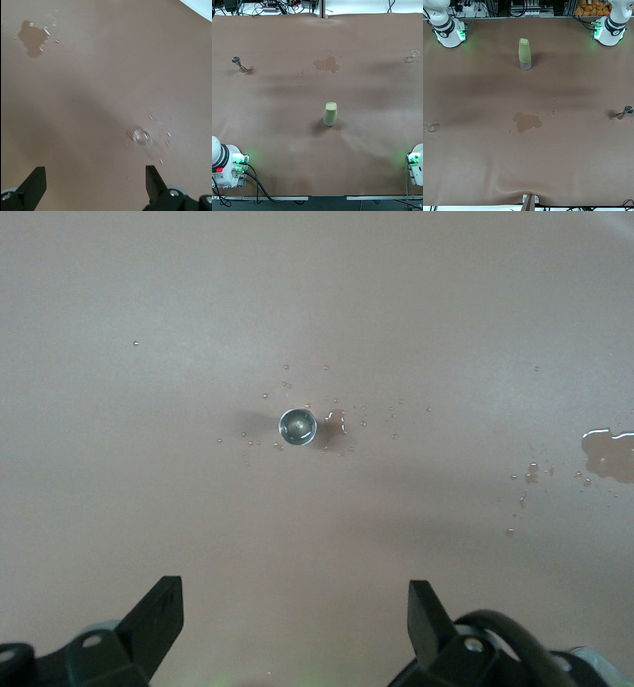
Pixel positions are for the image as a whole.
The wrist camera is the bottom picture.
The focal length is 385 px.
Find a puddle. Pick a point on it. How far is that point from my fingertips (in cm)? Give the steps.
Where the fingertips would meet: at (296, 598), depth ≈ 16.4 cm
Puddle: at (613, 455), depth ≈ 61.8 cm
Forward = object depth − fingertip depth = 61.8 − 16.4 = 45.4 cm
Right of the fingertips ≈ 48.6 cm
Down from the fingertips ≈ -5.7 cm
Distance = √(forward² + right² + down²) = √(45.4² + 48.6² + (-5.7)²) = 66.8 cm
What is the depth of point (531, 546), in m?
0.638
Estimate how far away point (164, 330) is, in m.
0.589
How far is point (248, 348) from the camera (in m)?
0.593
